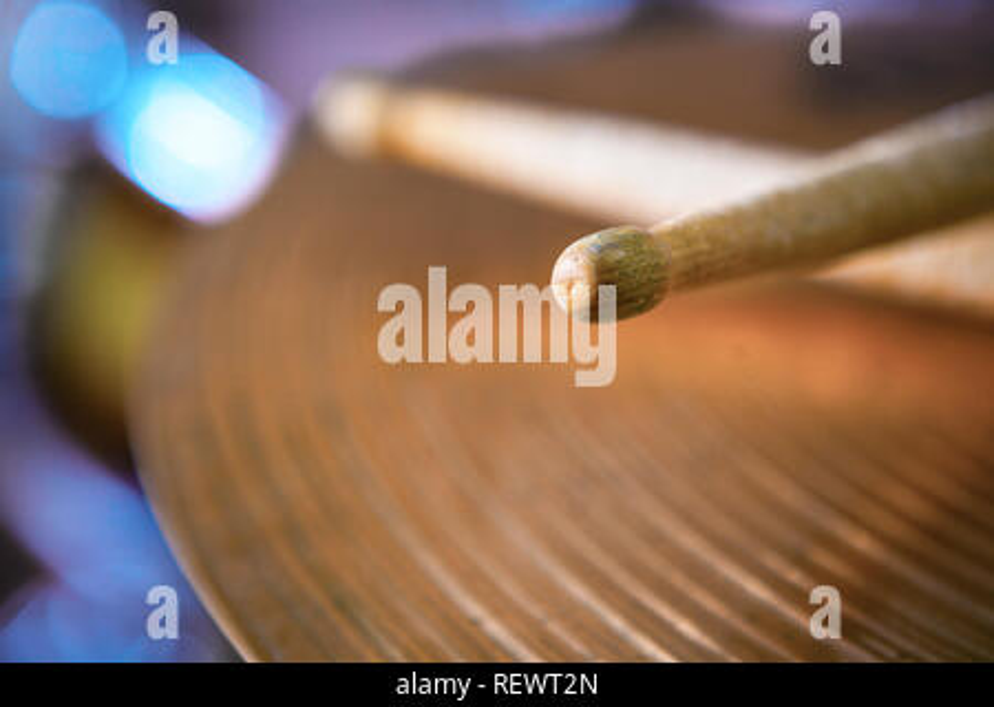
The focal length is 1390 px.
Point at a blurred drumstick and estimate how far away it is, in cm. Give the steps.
Pixel: (546, 149)
Opposite edges: (316, 113), (798, 166)
Size in pixels = √((798 - 316)² + (166 - 113)²) = 485 px
True size ≈ 6.9 cm
Depth = focal length × true size / size in pixels = 1390 × 6.9 / 485 = 19.8 cm
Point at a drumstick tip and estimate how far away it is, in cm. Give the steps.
Pixel: (610, 268)
Opposite edges: (553, 286), (665, 259)
Size in pixels = √((665 - 553)² + (286 - 259)²) = 115 px
True size ≈ 1.1 cm
Depth = focal length × true size / size in pixels = 1390 × 1.1 / 115 = 13.3 cm
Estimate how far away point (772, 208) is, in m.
0.136
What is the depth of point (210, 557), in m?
0.153
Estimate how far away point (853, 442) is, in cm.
16.4
